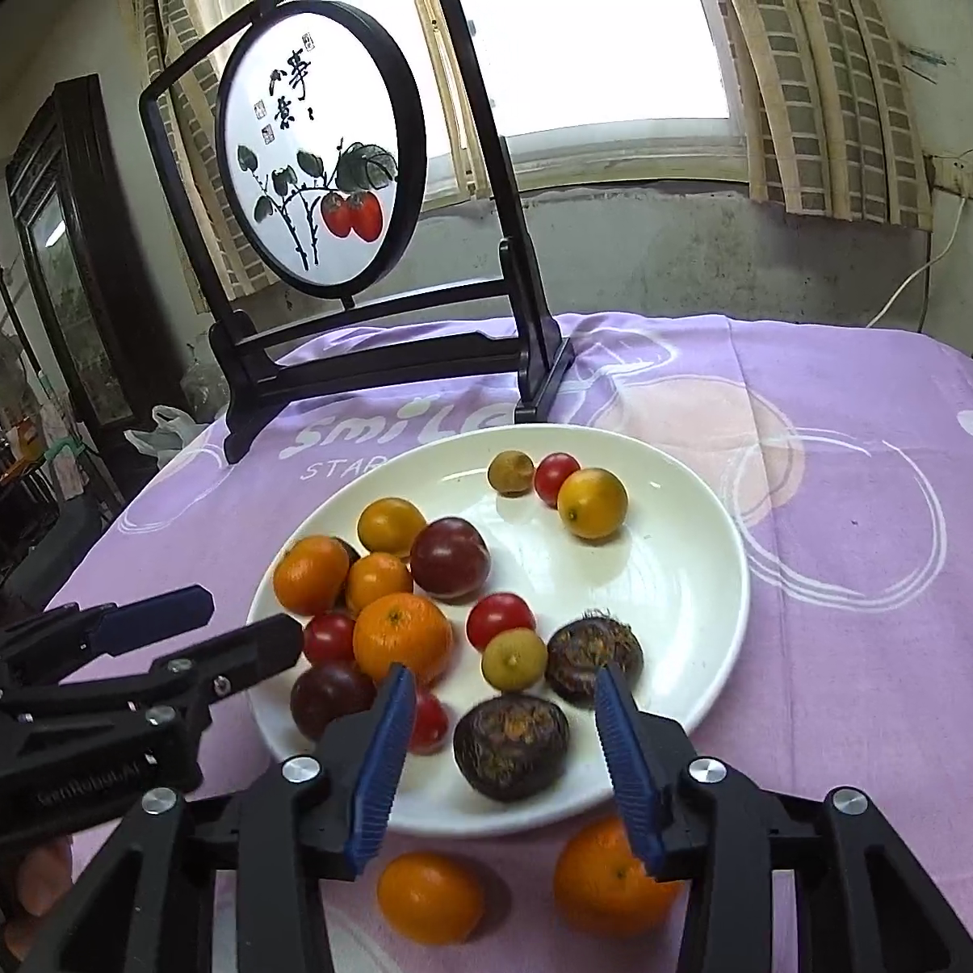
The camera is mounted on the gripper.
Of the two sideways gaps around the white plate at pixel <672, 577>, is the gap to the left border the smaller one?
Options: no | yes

no

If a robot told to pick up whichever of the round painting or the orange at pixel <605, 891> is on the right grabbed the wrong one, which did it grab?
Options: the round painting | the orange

the round painting

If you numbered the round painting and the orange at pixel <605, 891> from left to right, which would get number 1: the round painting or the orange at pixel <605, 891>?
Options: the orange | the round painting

the round painting

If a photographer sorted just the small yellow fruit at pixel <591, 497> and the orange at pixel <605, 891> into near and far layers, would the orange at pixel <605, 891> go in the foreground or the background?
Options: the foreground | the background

the foreground

